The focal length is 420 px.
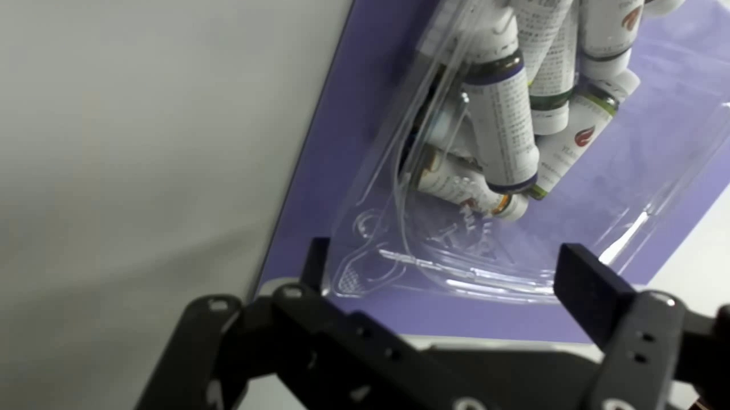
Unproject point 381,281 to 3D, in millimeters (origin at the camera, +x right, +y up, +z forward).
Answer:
(10, -47, 264)

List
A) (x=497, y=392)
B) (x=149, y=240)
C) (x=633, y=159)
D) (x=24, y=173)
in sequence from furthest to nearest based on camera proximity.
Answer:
(x=633, y=159) → (x=149, y=240) → (x=24, y=173) → (x=497, y=392)

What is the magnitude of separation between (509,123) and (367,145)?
71 millimetres

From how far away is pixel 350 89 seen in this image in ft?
0.630

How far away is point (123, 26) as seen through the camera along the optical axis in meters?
0.153

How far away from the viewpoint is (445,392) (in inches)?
2.85

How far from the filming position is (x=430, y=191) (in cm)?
20.8

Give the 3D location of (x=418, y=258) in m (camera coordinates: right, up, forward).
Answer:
(0.033, -0.032, 0.261)

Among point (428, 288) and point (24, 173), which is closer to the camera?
point (24, 173)

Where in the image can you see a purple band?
(497, 76)

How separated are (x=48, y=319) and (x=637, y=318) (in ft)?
0.817

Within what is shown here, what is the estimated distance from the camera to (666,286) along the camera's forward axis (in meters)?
0.374

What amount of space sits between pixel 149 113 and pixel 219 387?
129mm

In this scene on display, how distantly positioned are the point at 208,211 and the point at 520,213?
16.5 cm

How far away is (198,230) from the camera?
0.684 feet

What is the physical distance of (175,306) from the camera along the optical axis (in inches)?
8.98

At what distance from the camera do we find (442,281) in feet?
0.916

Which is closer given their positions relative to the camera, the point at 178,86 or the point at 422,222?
the point at 178,86
